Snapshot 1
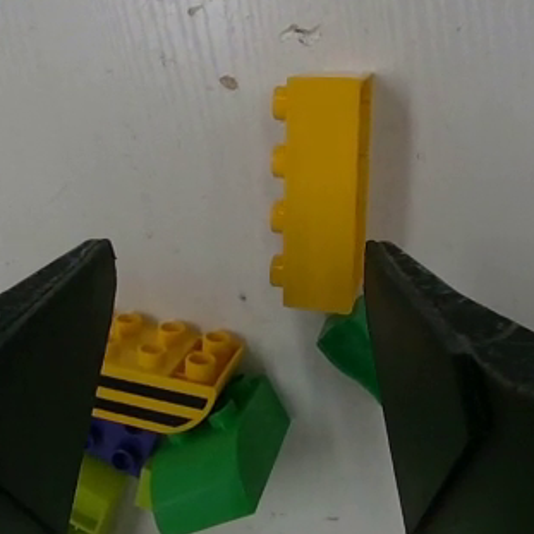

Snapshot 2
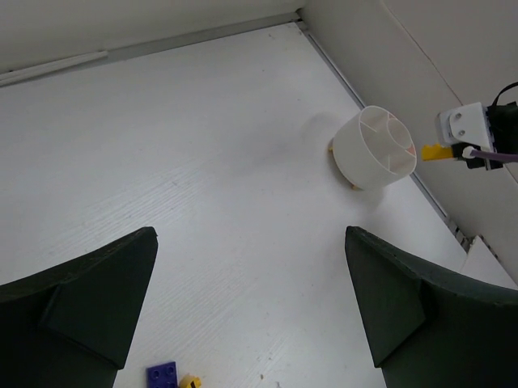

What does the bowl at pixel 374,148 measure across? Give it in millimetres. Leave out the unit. 146
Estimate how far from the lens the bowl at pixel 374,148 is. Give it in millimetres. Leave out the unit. 581
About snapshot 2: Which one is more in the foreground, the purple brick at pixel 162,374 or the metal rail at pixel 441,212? purple brick
